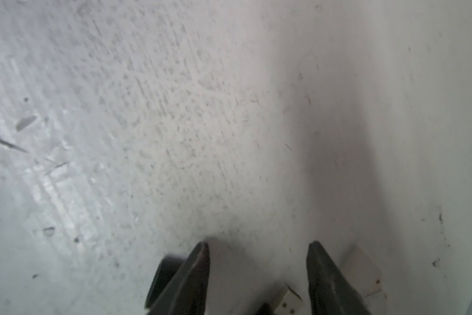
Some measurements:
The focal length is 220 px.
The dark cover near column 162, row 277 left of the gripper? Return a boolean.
true
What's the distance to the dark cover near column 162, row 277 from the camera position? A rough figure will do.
Estimated at 4in.
